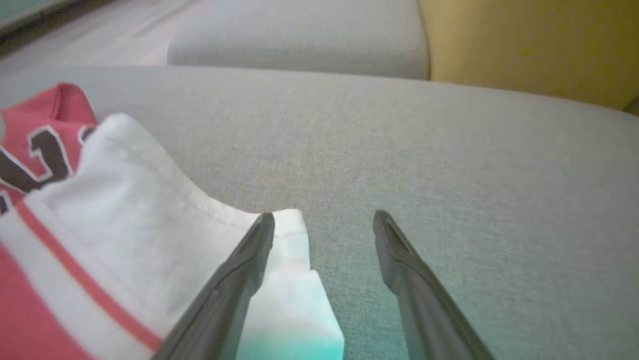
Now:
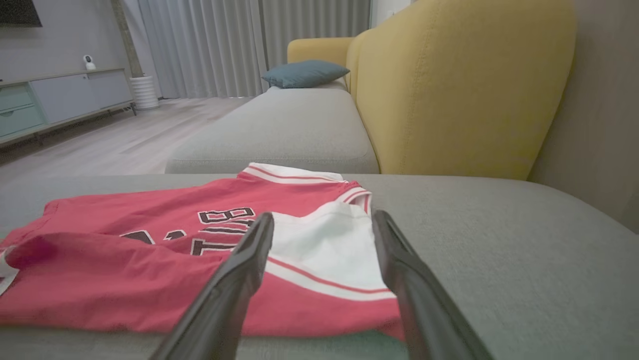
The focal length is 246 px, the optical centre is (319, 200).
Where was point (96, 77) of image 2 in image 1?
out of view
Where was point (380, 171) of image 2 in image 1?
[430, 74]
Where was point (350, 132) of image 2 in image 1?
[398, 15]
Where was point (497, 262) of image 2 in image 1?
[580, 241]
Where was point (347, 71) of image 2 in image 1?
out of view
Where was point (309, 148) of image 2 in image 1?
[340, 37]
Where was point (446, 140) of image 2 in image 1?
[536, 38]
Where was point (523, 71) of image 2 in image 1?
out of view
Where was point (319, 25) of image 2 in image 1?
out of view
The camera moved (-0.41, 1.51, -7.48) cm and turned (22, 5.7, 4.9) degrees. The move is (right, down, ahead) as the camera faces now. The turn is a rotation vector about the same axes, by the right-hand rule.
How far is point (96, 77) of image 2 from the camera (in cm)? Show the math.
Same point in image 1: out of view, so can't triangulate
Depth by eye ≈ 222.7 cm
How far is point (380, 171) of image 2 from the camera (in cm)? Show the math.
Same point in image 1: (430, 74)
Lens distortion: small
With the camera's turn undone = (430, 74) rotated by (-22, -5.7, -4.9) degrees = (386, 174)
Parallax in x = 386 − 380 = 6 px, too small to triangulate
Depth by eye ≈ 65.0 cm
